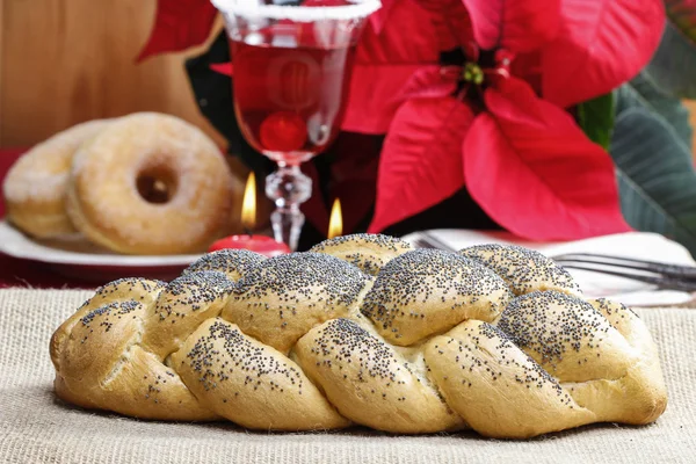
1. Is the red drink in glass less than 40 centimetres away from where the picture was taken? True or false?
False
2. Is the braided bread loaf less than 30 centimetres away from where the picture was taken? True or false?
False
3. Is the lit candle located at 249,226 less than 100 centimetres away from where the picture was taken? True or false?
True
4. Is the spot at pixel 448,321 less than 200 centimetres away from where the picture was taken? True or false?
True
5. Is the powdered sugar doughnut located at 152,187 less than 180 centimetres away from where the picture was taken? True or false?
True
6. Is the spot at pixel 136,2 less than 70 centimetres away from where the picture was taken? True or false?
False
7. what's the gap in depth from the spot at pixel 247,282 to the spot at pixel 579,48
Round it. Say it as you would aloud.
Twenty-four centimetres
